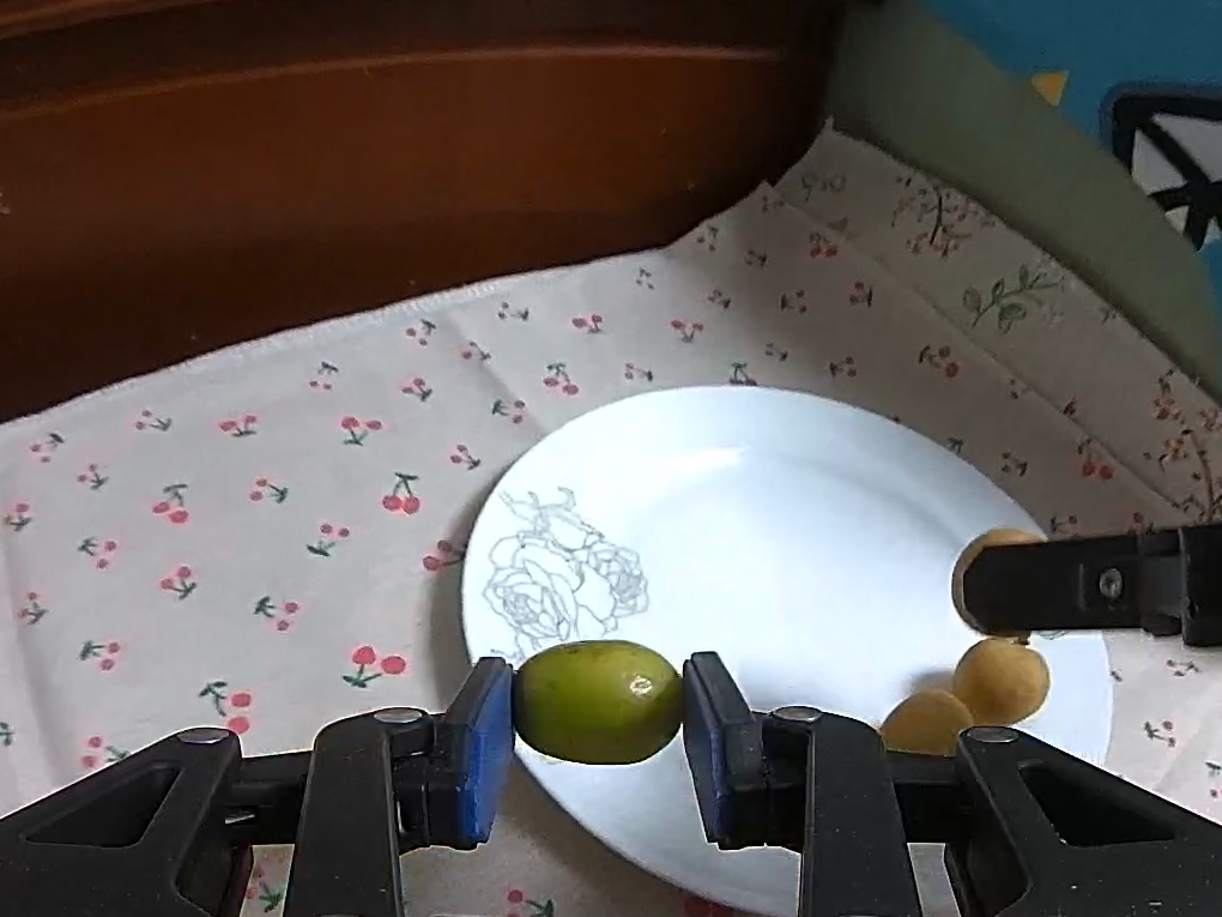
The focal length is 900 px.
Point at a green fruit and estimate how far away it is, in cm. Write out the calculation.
Location: (599, 704)
Endpoints: (598, 641), (598, 765)
Apparent size = 765 - 641 = 124 px
True size: about 2.1 cm
Distance from the camera = focal length * true size / apparent size = 900 * 2.1 / 124 = 15.2 cm
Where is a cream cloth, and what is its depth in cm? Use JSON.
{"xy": [66, 546], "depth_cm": 24.8}
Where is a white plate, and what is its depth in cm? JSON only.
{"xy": [785, 498], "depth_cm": 30.9}
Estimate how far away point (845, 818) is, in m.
0.08
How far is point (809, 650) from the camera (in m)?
0.26
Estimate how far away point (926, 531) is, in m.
0.30
